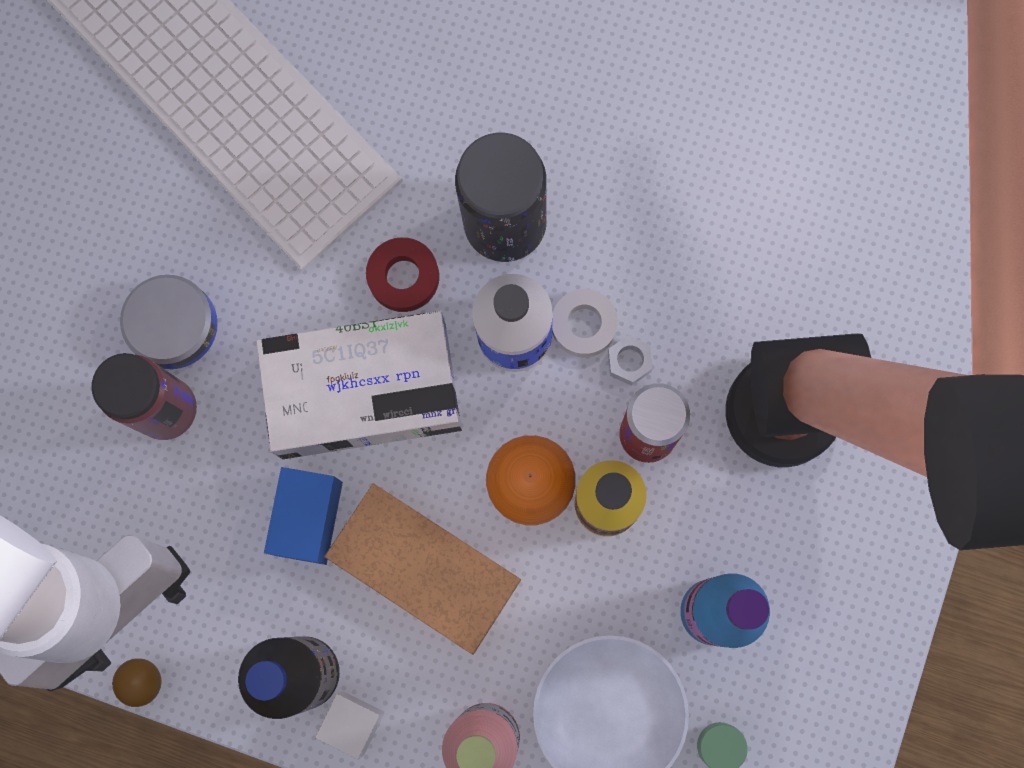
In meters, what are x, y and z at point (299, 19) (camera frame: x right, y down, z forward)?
(-0.209, -0.358, 1.392)

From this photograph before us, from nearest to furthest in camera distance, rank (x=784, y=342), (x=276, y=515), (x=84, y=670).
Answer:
(x=84, y=670)
(x=784, y=342)
(x=276, y=515)

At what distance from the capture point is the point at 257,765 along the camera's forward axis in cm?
201.4

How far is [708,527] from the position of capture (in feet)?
4.262

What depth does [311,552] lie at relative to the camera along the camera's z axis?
1.249m

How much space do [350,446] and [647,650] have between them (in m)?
0.327

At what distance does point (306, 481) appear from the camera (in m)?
1.259

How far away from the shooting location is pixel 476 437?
1.318 metres

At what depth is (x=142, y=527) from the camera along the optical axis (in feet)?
4.304

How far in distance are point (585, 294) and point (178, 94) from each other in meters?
0.438

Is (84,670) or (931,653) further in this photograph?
(931,653)

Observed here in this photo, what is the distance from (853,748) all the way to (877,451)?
0.492m

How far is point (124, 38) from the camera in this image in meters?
1.375

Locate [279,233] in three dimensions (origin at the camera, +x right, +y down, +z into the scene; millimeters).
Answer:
(-220, -143, 1341)

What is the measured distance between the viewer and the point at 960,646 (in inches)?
79.43

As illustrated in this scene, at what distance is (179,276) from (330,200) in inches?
6.23

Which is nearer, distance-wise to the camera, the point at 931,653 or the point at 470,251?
the point at 470,251

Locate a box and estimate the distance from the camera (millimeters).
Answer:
(358,385), 1266 millimeters
